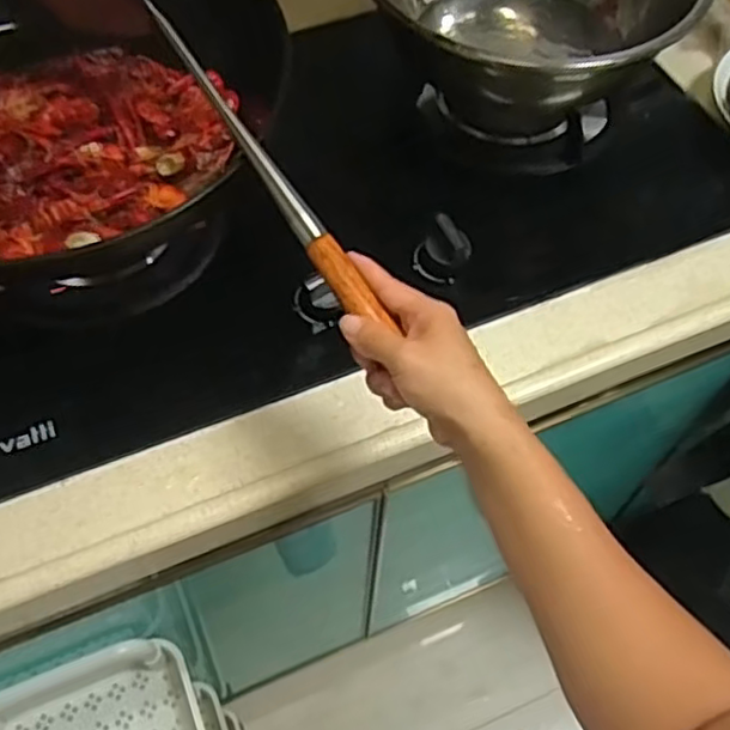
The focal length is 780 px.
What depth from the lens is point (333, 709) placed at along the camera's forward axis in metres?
1.236

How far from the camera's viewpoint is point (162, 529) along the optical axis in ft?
1.774

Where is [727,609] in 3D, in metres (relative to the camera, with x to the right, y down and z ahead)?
(0.485, 0.328, 1.054)

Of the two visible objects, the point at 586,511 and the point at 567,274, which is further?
the point at 567,274

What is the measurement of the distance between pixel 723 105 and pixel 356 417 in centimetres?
47.2

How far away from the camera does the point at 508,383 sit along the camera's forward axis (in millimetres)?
612

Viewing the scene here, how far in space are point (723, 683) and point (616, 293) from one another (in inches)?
14.16

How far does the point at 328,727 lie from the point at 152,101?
995 millimetres

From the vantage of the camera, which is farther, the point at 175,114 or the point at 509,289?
the point at 509,289

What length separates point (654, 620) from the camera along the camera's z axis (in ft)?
1.263

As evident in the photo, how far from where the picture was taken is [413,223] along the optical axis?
79.7 centimetres

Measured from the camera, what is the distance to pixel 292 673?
48.64 inches

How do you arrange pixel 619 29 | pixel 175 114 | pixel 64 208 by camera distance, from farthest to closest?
pixel 619 29, pixel 175 114, pixel 64 208

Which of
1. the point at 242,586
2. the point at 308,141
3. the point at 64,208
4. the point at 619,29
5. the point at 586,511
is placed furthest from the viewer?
the point at 242,586

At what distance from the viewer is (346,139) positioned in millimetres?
775

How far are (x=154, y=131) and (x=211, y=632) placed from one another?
0.882m

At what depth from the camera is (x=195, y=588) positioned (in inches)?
49.14

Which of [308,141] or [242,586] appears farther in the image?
[242,586]

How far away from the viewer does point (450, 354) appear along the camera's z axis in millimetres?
413

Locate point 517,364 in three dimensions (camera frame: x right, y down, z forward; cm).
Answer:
(12.1, -0.1, 61.8)

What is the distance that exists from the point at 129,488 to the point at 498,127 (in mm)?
478

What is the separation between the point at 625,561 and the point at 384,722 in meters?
0.970

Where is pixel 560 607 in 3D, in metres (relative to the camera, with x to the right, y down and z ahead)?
(0.099, 0.123, 0.396)
